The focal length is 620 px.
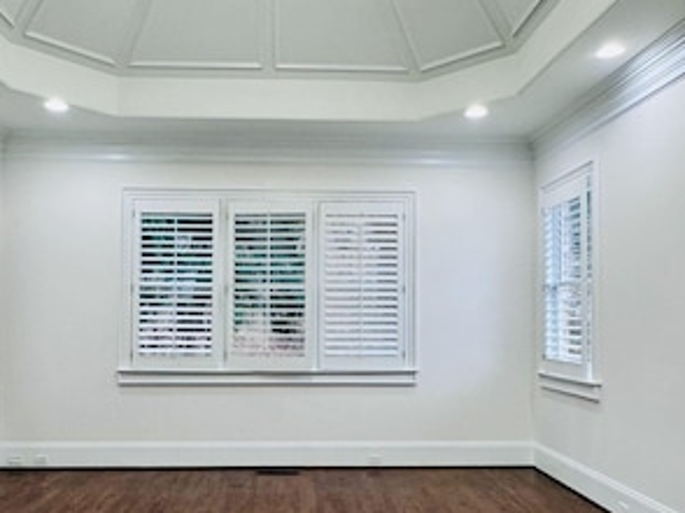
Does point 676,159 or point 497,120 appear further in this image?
point 497,120

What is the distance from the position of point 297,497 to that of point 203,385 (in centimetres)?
141

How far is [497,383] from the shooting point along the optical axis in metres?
5.54

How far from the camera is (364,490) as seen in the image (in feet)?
15.3

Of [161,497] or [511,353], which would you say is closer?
[161,497]

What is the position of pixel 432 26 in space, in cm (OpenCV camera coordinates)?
(63, -162, 468)

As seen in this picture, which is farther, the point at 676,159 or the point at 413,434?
the point at 413,434

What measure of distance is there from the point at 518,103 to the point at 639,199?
3.88 ft

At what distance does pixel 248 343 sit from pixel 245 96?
2.06 m

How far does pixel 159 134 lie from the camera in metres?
5.31

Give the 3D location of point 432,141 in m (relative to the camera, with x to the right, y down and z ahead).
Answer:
(0.76, -0.98, 5.59)

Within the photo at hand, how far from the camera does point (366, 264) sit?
555cm

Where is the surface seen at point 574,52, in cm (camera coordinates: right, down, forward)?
(138, -120, 396)

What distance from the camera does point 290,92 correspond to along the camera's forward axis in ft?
16.5

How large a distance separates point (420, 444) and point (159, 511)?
2356 mm

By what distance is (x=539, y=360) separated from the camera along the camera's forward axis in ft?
17.9

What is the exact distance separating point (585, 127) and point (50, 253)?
4.47 metres

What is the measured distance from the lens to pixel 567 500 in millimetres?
4504

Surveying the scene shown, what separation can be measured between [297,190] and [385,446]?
239 centimetres

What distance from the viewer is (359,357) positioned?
17.9 ft

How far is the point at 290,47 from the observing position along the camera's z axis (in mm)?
4855
